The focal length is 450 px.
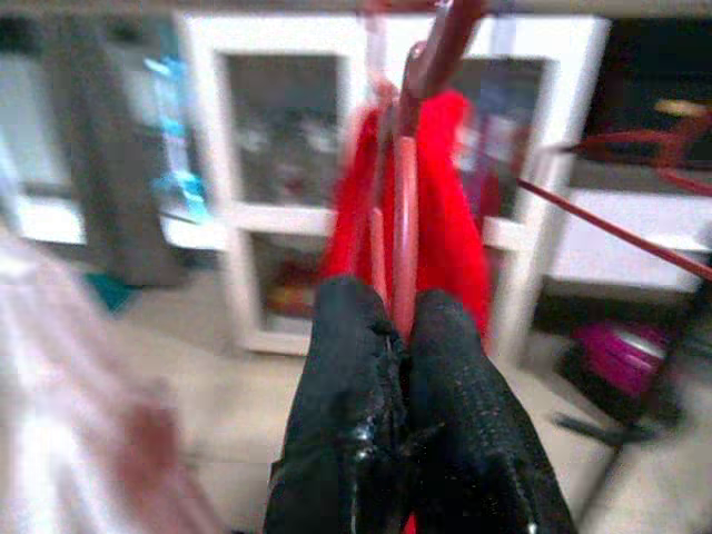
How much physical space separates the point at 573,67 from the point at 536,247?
1.133 ft

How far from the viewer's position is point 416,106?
97mm

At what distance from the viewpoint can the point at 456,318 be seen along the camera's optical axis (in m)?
0.079

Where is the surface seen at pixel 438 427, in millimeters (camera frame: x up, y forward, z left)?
(-22, 61, -11)

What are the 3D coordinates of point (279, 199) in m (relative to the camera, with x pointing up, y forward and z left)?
(0.146, 1.046, 0.178)

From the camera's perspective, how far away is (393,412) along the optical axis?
6.1 cm

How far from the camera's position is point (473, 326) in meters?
0.081

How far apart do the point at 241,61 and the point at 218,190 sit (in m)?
0.271

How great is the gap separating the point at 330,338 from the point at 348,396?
0.012m

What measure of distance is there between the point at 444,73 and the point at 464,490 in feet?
0.239

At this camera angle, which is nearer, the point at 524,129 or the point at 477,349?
the point at 477,349

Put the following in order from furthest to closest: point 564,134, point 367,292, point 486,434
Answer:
point 564,134
point 367,292
point 486,434

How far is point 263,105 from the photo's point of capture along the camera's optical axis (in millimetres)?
968

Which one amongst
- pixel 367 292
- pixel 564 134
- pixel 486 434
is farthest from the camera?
pixel 564 134

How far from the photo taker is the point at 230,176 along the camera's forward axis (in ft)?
3.147

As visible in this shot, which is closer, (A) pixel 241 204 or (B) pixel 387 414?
(B) pixel 387 414

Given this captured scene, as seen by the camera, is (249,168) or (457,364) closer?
(457,364)

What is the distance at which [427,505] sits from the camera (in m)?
0.060

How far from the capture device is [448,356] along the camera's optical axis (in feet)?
0.226

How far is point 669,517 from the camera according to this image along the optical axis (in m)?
0.876

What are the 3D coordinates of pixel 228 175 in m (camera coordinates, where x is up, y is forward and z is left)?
(0.187, 0.961, 0.273)

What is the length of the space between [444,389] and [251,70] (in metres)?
0.943
